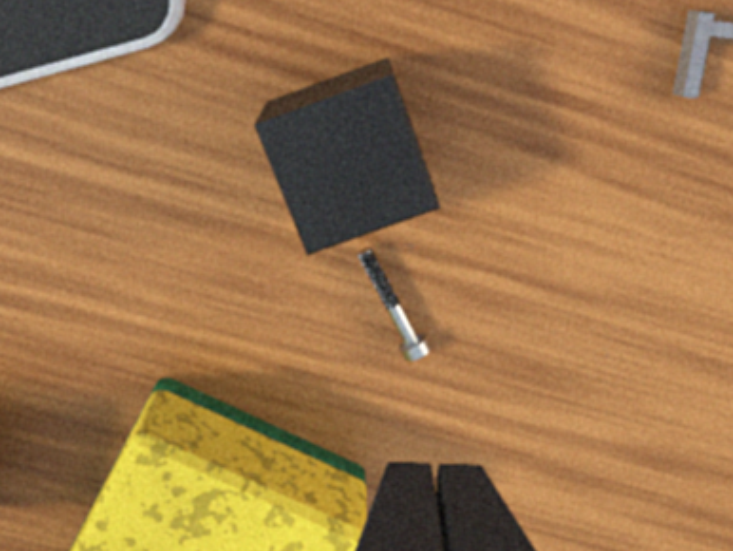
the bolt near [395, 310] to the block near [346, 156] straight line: 5cm
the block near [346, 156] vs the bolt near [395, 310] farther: The bolt
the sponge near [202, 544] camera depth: 22cm
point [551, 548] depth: 26cm
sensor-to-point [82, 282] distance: 23cm
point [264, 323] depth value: 23cm
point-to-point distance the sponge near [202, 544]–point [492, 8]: 14cm
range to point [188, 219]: 23cm
